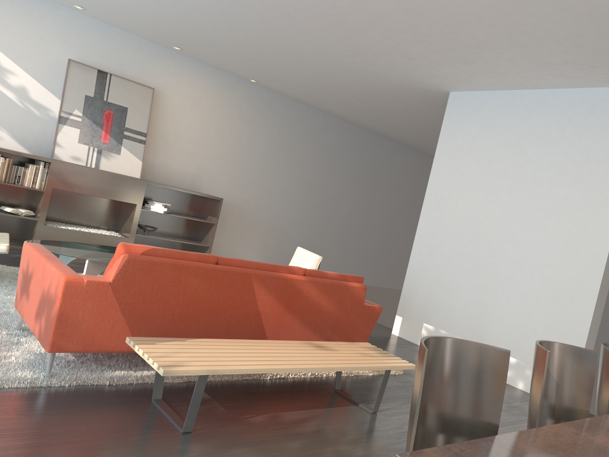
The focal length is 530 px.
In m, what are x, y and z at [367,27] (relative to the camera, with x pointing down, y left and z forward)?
(-1.91, -0.62, 5.13)

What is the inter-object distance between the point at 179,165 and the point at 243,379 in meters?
5.19

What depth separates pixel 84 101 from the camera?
23.1 ft

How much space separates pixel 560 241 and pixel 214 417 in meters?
3.97

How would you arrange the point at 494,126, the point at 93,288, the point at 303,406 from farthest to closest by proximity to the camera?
the point at 494,126 > the point at 303,406 > the point at 93,288

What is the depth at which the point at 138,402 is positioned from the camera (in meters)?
2.98

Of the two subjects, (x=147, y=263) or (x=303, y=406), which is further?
(x=303, y=406)

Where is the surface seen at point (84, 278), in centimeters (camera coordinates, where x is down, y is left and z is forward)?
(30, 121, 288)

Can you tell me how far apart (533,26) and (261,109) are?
214 inches

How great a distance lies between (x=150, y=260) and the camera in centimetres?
304

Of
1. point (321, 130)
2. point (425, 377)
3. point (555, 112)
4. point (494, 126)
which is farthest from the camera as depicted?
point (321, 130)

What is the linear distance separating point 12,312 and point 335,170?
7.21m

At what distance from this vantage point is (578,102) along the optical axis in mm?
5414

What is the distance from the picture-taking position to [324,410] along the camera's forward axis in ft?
11.5

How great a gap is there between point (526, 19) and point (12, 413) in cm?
437

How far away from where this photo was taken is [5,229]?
6766 millimetres

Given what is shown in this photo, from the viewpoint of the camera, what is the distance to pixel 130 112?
7.45 m

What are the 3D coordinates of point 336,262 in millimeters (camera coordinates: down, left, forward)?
(792, -650, 10771)

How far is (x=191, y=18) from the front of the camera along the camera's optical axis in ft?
20.3

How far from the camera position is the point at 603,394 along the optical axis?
2480mm

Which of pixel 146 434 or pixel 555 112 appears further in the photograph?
pixel 555 112

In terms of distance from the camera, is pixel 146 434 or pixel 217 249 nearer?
pixel 146 434

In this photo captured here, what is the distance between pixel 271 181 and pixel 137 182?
2.80 m
